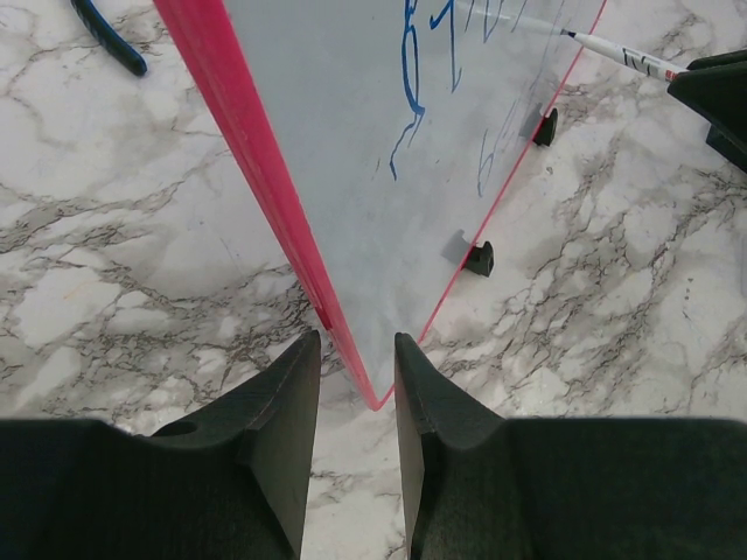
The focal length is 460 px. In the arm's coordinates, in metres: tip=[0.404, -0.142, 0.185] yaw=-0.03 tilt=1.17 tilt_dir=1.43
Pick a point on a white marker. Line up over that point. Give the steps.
White marker: at (639, 61)
Spot straight below the gripper: (345, 351)
Offset right in the picture ~ 0.184 m
Offset up in the picture ~ 0.188 m
Picture right, in the arm's axes = (cos(yaw), sin(yaw)) = (cos(-0.03), sin(-0.03)) = (1.000, -0.030)
Picture up, in the arm's axes = (-sin(yaw), cos(yaw)) = (0.030, 1.000)
Move = offset right * picture right + offset up * picture up = 0.184 * (1.000, -0.030) + 0.188 * (0.030, 1.000) = (0.190, 0.182) m
New position = tip + move = (0.404, -0.142) + (0.190, 0.182) = (0.594, 0.040) m
Distance to move = sqrt(0.190**2 + 0.182**2) = 0.263 m
Lined up to begin with (within 0.02 m)? 0.263 >= 0.02, so no
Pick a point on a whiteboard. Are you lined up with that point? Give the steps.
Whiteboard: at (403, 105)
Spot straight below the gripper: (345, 351)
Offset right in the picture ~ -0.001 m
Offset up in the picture ~ 0.052 m
Picture right, in the arm's axes = (cos(yaw), sin(yaw)) = (cos(-0.03), sin(-0.03)) = (1.000, -0.030)
Picture up, in the arm's axes = (-sin(yaw), cos(yaw)) = (0.030, 1.000)
Move = offset right * picture right + offset up * picture up = -0.001 * (1.000, -0.030) + 0.052 * (0.030, 1.000) = (0.001, 0.052) m
New position = tip + move = (0.404, -0.142) + (0.001, 0.052) = (0.405, -0.090) m
Distance to move = sqrt(0.001**2 + 0.052**2) = 0.052 m
Lined up (within 0.02 m)? 0.052 >= 0.02, so no
